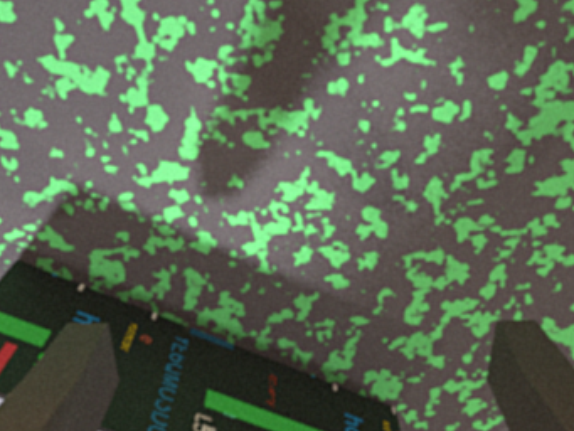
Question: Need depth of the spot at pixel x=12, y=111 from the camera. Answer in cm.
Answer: roughly 16.4 cm

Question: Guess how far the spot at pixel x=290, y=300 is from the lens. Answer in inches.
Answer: roughly 7.5 in

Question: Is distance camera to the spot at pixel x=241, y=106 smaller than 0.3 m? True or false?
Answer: true

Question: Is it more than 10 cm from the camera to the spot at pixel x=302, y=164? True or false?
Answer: true

